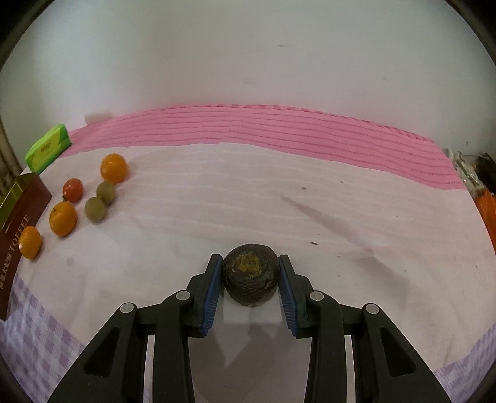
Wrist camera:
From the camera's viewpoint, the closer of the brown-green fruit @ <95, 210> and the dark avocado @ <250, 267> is the dark avocado.
